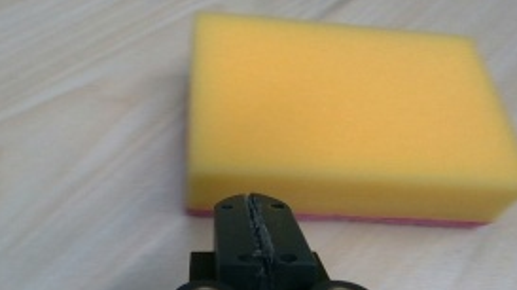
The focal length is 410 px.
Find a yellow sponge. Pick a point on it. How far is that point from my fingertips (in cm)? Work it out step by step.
Where the fingertips would meet: pixel (247, 228), depth ≈ 11.4 cm
Yellow sponge: pixel (349, 124), depth ≈ 13.6 cm
Forward = object depth - fingertip depth = 13.6 - 11.4 = 2.2 cm
Right of the fingertips ≈ 3.6 cm
Down from the fingertips ≈ -3.3 cm
Total distance = √(forward² + right² + down²) = √(2.2² + 3.6² + (-3.3)²) = 5.4 cm
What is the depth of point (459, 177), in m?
0.130
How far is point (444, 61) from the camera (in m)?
0.154
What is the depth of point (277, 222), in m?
0.091
